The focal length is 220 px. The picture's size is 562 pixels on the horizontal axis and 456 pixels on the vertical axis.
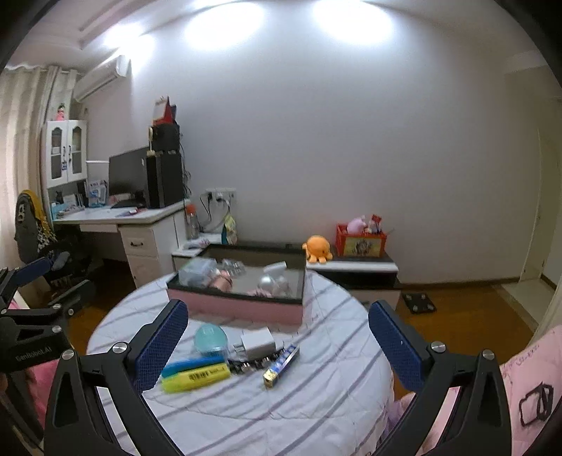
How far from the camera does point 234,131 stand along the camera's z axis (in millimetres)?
1376

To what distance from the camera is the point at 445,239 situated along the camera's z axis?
4.727 feet

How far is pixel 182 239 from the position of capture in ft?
4.784

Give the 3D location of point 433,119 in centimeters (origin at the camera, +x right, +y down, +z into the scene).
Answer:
(120.3, -93.5, 114.0)

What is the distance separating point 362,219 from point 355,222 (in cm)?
5.8

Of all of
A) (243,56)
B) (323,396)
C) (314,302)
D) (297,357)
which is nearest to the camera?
(323,396)

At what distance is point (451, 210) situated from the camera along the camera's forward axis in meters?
1.354

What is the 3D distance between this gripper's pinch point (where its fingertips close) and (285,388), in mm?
204

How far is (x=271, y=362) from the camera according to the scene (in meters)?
0.294

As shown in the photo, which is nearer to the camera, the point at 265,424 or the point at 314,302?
the point at 265,424

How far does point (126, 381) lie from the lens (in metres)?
0.045

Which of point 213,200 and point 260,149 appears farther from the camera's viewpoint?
point 213,200

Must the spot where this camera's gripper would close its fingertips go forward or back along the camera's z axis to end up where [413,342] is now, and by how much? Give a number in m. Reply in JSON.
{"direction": "back", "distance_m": 0.061}

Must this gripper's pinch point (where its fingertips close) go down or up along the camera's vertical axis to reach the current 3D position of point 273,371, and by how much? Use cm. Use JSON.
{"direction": "down", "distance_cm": 14.4}

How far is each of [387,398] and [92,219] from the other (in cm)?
178.7

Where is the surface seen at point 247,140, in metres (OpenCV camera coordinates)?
(-0.201, -0.704, 1.390)

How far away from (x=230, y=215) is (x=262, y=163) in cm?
45.4

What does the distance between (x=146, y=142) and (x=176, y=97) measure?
18.01 inches

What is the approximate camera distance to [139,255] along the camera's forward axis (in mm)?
1183

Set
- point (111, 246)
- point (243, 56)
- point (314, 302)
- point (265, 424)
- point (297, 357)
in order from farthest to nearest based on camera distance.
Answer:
1. point (111, 246)
2. point (243, 56)
3. point (314, 302)
4. point (297, 357)
5. point (265, 424)

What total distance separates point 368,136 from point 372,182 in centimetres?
33.2

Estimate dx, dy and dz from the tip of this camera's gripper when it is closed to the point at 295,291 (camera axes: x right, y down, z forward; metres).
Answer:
(0.040, 0.077, 0.349)

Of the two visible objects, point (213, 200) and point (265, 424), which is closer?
point (265, 424)

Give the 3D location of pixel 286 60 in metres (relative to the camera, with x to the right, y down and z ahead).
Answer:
(0.072, -1.288, 1.146)

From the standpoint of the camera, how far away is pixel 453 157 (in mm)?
1208

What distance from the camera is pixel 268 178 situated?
57.86 inches

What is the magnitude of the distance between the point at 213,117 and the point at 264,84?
0.442 m
